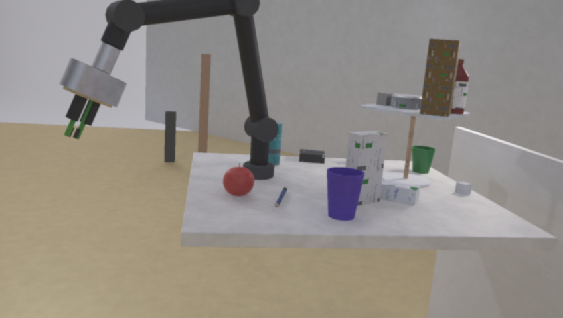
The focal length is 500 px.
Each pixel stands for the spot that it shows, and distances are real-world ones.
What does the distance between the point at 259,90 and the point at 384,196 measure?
41.1 cm

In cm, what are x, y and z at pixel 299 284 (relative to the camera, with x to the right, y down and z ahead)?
(7.7, 55.0, 217.5)

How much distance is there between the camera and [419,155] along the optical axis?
1510 millimetres

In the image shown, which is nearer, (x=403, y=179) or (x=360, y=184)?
(x=360, y=184)

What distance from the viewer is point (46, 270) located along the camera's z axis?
7.005ft

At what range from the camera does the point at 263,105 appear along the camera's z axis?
128.9cm

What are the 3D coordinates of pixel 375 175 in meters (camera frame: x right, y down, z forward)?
(0.220, 0.038, 1.168)

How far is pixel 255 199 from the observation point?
1144mm

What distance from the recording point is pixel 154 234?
2614mm

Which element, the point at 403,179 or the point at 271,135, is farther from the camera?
the point at 403,179

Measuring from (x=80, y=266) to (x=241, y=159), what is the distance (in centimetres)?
110.9

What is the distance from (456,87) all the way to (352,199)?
49.2 cm

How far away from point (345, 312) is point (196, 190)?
1054mm

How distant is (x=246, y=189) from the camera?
1.136 m

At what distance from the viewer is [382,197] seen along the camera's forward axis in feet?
3.997

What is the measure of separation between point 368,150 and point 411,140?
0.992 ft

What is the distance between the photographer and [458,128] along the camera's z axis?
168.6 centimetres

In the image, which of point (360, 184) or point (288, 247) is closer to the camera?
point (288, 247)

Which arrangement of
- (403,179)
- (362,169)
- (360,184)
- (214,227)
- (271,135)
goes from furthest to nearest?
1. (403,179)
2. (271,135)
3. (362,169)
4. (360,184)
5. (214,227)

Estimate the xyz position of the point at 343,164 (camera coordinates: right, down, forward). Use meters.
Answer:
(0.196, 0.018, 1.573)

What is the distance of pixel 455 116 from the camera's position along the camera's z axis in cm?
130.0

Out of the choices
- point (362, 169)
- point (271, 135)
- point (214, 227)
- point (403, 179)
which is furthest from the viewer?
point (403, 179)

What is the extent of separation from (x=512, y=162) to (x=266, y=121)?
69.4cm
